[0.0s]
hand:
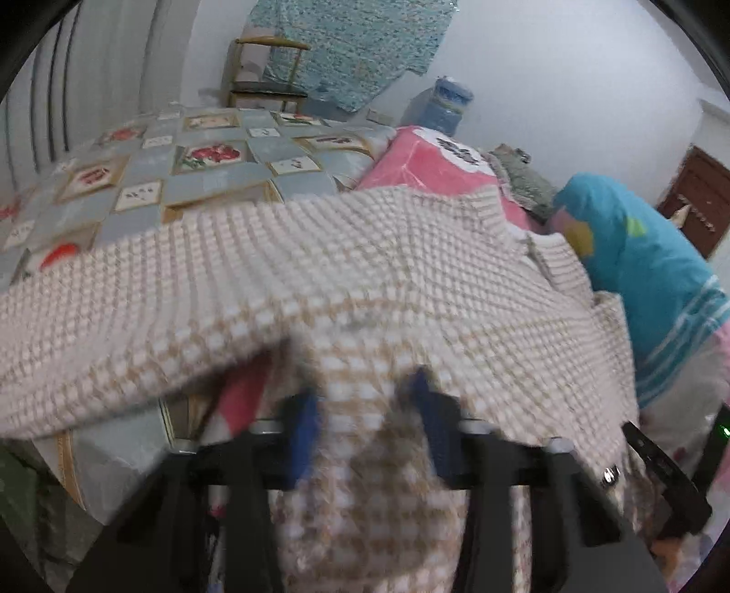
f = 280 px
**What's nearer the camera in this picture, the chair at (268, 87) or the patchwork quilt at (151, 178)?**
The patchwork quilt.

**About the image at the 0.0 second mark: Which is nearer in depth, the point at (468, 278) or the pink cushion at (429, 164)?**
The point at (468, 278).

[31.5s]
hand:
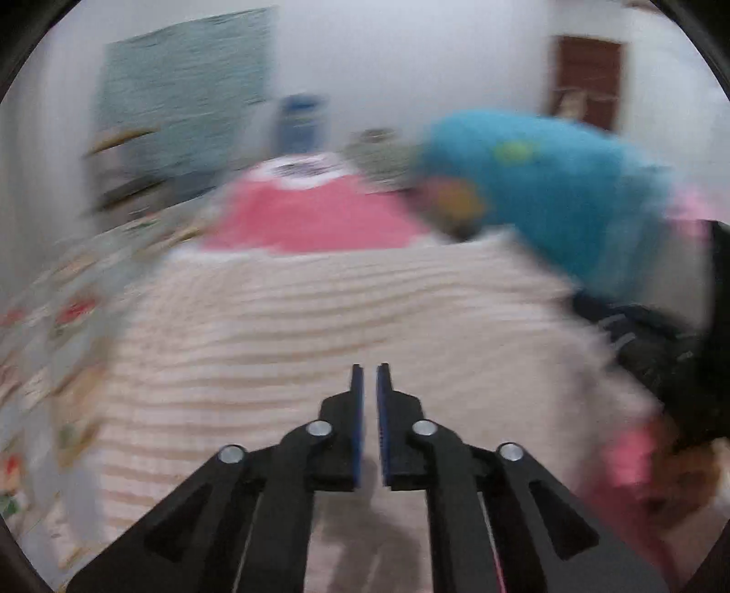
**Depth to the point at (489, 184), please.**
32.0 cm.

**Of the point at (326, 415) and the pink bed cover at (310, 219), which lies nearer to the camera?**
The point at (326, 415).

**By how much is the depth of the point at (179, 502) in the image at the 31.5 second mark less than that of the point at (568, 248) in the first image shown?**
32.3 cm.

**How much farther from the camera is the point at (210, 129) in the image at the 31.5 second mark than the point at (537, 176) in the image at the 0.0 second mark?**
74.3 cm.

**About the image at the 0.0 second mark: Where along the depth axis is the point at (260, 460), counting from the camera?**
6.8 cm.

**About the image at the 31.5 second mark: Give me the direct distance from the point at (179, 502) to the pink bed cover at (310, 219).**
39.7 cm.

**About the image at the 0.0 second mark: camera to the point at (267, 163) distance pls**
36.4 cm.

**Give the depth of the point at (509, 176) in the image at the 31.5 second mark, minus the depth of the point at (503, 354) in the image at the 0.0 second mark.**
10.7 cm.

